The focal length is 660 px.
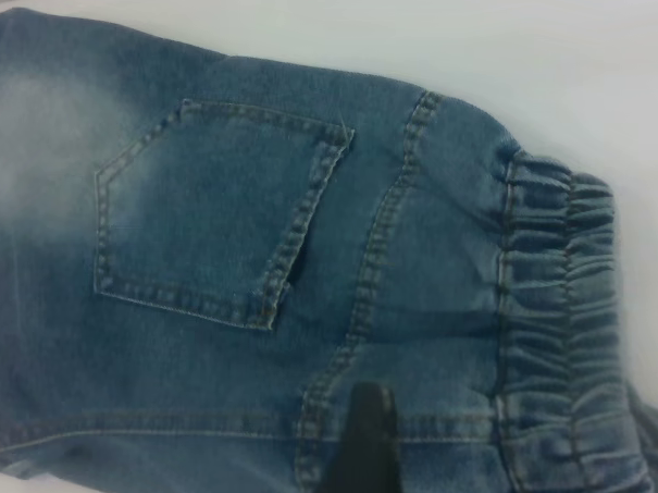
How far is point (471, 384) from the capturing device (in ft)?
0.796

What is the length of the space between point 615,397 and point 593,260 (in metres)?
0.057

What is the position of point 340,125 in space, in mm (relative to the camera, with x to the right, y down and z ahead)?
(6, -62, 339)

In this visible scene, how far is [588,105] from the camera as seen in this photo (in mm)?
306

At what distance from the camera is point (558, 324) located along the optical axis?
25.1 cm

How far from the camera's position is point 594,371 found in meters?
0.235

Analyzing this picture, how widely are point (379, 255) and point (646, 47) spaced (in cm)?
15.3

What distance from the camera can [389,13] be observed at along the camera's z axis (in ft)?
1.211

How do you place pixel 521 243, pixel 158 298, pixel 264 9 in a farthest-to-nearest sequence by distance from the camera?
pixel 264 9, pixel 158 298, pixel 521 243

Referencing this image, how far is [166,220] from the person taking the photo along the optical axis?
13.80 inches

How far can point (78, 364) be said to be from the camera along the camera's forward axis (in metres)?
0.335

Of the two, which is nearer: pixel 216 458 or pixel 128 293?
pixel 216 458

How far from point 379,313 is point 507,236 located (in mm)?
64

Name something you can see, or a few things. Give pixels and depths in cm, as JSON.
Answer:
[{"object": "waistband", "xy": [554, 309], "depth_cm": 25.5}]

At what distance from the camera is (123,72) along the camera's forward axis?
398 mm

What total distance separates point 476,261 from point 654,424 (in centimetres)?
8.9

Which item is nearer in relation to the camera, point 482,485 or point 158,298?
point 482,485

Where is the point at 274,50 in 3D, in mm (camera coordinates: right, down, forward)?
(-32, -116, 392)
